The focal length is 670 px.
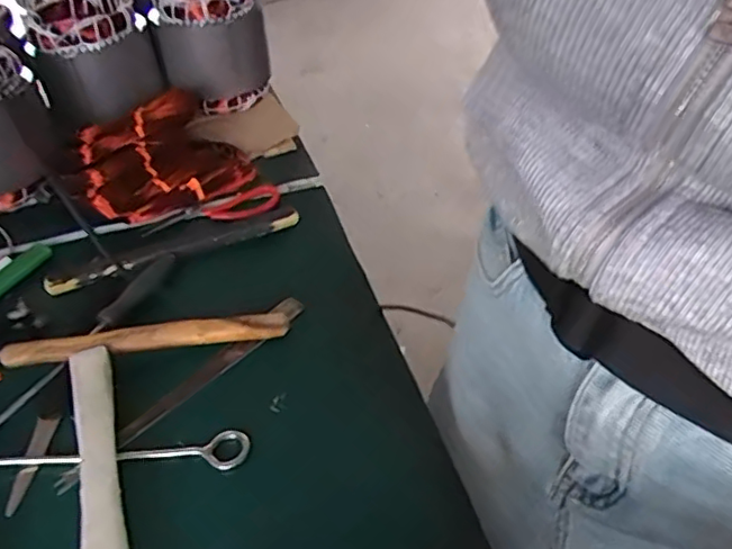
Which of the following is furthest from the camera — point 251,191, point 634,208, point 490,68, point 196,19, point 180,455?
point 196,19

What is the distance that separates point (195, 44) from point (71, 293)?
38.7cm

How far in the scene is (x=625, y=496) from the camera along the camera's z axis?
363 millimetres

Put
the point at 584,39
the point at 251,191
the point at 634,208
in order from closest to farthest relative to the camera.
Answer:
the point at 584,39 < the point at 634,208 < the point at 251,191

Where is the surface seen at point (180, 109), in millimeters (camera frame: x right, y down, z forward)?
(-236, -209, 836)

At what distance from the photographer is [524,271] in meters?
0.38

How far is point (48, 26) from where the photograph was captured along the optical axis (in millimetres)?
779

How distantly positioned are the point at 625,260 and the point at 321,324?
38.9 centimetres

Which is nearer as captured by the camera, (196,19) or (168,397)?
(168,397)

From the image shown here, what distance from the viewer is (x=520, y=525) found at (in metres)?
0.50

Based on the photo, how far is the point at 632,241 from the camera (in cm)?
25.1

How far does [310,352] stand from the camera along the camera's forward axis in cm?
58.6

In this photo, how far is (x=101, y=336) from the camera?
1.881 ft

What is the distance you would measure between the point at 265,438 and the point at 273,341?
0.10 meters

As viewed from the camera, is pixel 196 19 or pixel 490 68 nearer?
pixel 490 68

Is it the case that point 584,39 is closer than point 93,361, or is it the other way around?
point 584,39

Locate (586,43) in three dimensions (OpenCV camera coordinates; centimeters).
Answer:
(6.5, -6.8, 19.8)

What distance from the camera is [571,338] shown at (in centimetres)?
34.0

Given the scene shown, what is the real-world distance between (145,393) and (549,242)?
0.40 meters

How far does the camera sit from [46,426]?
533mm

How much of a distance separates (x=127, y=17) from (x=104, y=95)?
0.11m

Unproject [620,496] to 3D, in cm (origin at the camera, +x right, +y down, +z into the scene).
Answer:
(13.7, 12.0, 36.6)

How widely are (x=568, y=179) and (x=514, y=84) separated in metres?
0.05
